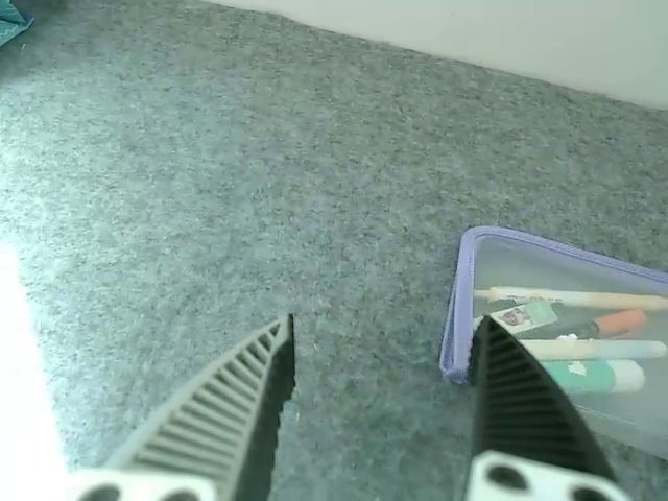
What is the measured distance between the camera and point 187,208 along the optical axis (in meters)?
0.316

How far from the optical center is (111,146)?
1.100 feet

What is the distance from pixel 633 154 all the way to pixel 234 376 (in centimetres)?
44.4

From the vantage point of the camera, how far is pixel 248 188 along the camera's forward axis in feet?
1.097

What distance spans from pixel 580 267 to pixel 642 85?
9.46 inches

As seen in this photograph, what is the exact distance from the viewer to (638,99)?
1.523 feet

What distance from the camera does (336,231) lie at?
0.326 meters

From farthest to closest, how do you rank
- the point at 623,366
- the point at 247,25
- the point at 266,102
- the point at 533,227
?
the point at 247,25
the point at 266,102
the point at 533,227
the point at 623,366

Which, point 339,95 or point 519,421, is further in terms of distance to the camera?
point 339,95

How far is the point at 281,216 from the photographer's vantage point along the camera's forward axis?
1.068ft

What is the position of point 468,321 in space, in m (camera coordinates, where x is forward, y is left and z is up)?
(0.277, -0.080, -0.042)

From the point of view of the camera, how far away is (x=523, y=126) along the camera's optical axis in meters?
0.419

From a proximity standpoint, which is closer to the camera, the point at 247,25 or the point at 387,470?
the point at 387,470

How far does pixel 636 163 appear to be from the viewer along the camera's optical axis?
1.366ft

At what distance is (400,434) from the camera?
0.848 ft

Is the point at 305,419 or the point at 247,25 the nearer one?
the point at 305,419

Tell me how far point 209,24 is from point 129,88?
0.111 metres

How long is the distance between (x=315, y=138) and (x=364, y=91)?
78 mm

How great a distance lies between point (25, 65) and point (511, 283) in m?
0.401

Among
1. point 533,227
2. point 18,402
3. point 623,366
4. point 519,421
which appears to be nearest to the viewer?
point 519,421

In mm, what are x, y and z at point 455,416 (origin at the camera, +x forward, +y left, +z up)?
(269, -70, -94)

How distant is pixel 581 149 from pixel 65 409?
42.9 cm

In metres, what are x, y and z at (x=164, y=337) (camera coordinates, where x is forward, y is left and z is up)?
(0.268, 0.095, -0.049)
